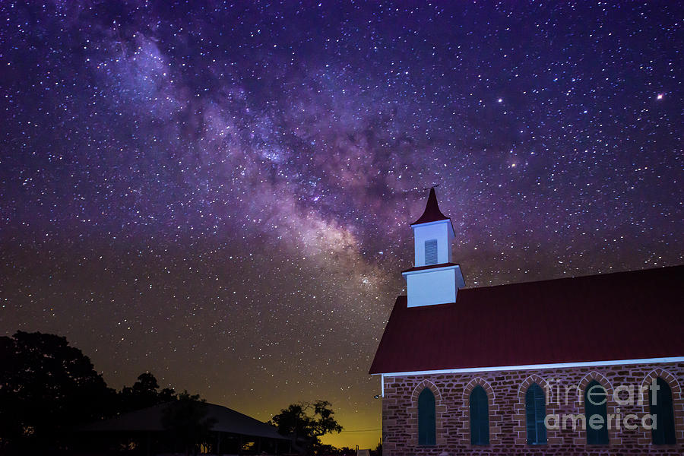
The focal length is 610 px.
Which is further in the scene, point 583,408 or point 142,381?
point 142,381

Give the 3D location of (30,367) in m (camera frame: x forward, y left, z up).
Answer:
(38.44, 19.71, -8.81)

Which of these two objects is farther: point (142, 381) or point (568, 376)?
point (142, 381)

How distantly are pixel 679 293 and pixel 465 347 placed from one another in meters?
9.59

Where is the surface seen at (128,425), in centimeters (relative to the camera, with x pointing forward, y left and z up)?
(3148, 1103, -1021)

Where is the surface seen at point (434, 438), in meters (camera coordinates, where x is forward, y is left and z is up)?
(26.50, -4.02, -9.19)

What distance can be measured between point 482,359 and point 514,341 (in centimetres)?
175

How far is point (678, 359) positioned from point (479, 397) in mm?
7951

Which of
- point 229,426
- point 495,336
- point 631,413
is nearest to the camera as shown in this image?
point 631,413

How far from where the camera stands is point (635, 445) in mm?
23375

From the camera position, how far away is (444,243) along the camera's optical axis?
33281 mm

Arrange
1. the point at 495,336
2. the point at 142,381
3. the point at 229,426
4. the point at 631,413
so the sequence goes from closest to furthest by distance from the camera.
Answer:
the point at 631,413 → the point at 495,336 → the point at 229,426 → the point at 142,381

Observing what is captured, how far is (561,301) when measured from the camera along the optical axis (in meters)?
29.1

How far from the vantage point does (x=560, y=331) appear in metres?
26.9

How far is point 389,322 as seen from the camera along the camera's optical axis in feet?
105

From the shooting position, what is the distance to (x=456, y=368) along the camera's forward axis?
88.3 feet

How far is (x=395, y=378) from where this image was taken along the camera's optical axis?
28.1 m

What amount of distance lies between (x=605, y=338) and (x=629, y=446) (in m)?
4.35

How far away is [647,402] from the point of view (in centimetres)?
2373

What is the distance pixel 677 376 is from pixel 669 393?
0.71 m

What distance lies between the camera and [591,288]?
95.9ft

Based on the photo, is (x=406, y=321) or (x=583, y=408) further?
(x=406, y=321)

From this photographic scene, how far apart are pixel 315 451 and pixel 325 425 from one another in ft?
18.2
